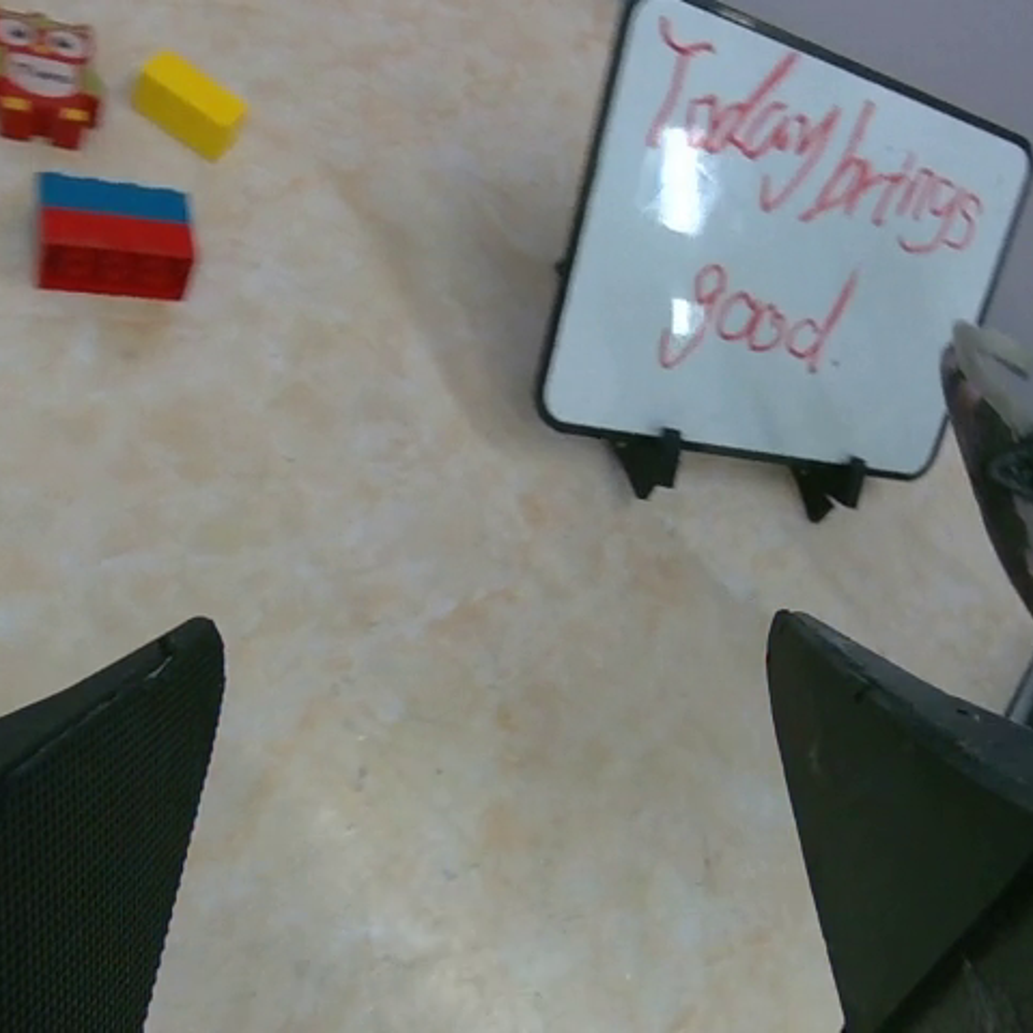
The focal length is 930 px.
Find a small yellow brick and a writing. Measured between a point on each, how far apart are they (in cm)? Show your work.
Small yellow brick: at (186, 102), depth ≈ 46.0 cm
Writing: at (737, 317), depth ≈ 49.3 cm
Offset in the image plane ≈ 30.0 cm
Depth offset = 49.3 - 46.0 = 3.3 cm
Distance = √(offset in the image plane² + depth offset²) = √(30.0² + 3.3²) = 30.2 cm
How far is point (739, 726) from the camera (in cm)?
47.4
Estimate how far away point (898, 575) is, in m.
0.59
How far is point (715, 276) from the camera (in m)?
0.48
